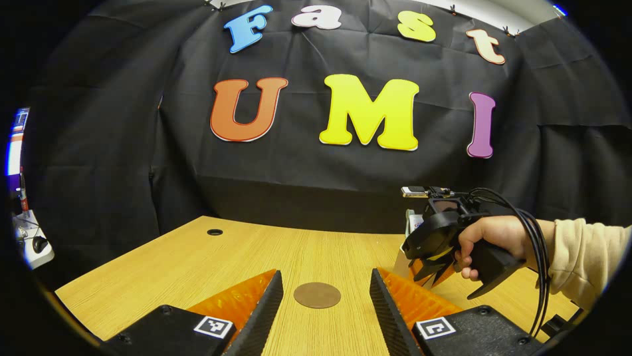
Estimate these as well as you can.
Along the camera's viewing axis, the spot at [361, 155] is 27.6 inches out.
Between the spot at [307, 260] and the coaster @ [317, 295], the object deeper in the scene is the spot at [307, 260].
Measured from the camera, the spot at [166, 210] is 26.8 inches away.
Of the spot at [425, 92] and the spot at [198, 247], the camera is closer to the spot at [198, 247].
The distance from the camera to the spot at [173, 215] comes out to 27.3 inches.
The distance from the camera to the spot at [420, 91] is 26.8 inches.
